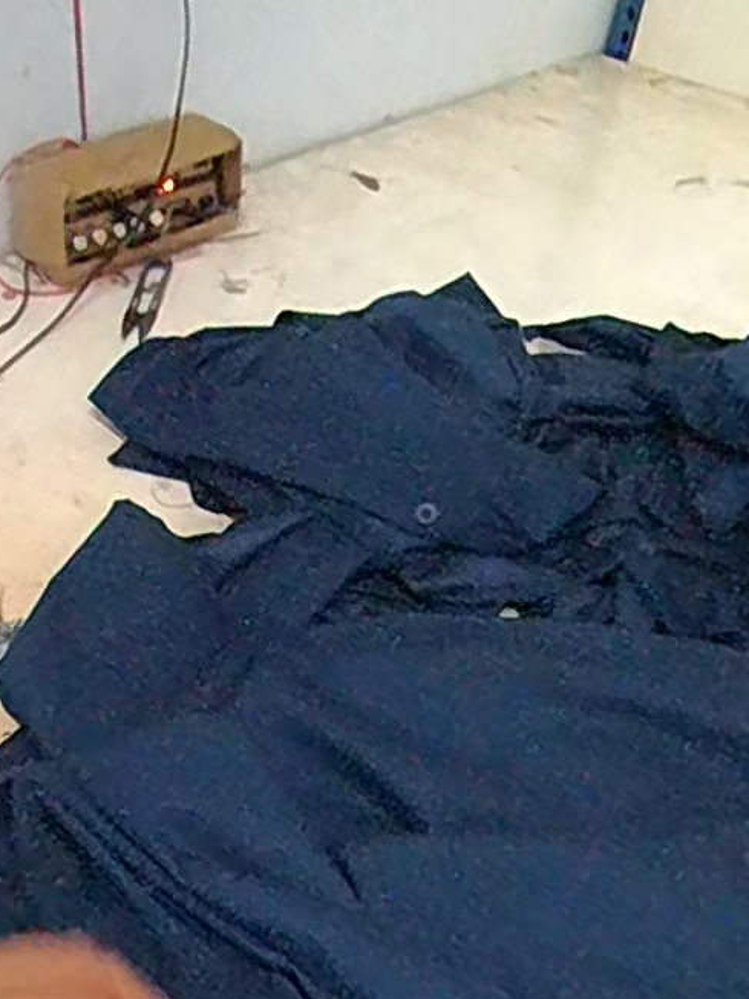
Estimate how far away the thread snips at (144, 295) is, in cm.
76.8
